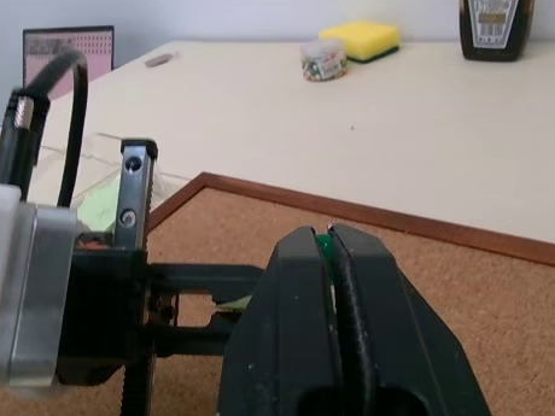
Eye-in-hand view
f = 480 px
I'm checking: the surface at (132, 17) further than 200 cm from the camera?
no
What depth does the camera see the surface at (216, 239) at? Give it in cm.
~33.9 cm
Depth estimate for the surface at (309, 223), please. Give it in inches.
~13.1 in
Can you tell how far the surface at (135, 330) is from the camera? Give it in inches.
~5.8 in
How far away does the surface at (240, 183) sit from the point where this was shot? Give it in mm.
~392 mm
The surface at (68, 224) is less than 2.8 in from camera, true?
no
